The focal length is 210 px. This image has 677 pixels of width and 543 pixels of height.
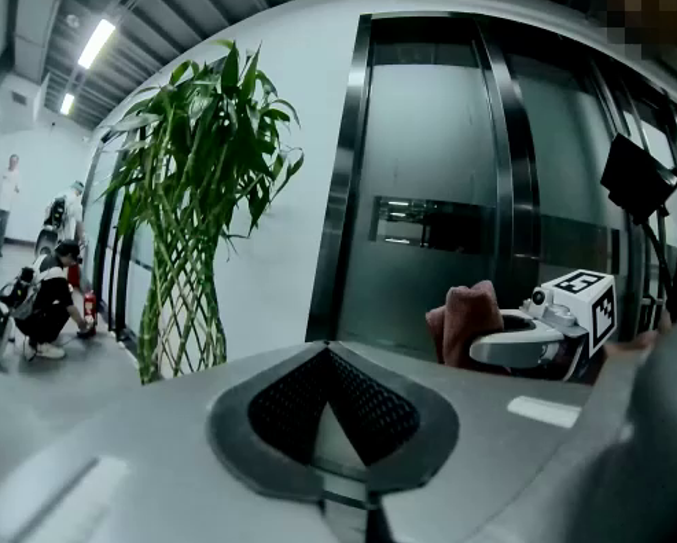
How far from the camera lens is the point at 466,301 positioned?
182mm

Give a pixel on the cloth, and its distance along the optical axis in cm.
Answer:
(464,318), 18.0 cm

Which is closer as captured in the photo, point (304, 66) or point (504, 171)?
point (504, 171)

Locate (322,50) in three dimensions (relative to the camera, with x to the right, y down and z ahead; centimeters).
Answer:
(-8.1, -130.9, 82.5)

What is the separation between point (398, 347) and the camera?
2.610 feet

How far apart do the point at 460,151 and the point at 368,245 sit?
22.71 inches

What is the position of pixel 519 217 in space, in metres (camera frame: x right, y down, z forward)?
(0.728, -0.189, 0.667)

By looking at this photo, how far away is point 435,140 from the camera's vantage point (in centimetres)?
75.9

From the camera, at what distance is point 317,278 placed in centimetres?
79.6

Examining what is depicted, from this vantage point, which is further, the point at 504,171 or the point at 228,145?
the point at 504,171

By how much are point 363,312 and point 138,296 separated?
1827 millimetres

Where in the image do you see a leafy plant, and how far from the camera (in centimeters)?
[197,190], 48.9 centimeters

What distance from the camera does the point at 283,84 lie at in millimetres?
885

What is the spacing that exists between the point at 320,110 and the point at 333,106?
6.4 cm

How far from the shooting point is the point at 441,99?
0.74m

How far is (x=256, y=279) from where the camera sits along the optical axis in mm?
902

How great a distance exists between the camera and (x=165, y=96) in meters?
0.35

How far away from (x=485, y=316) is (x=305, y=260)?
717mm
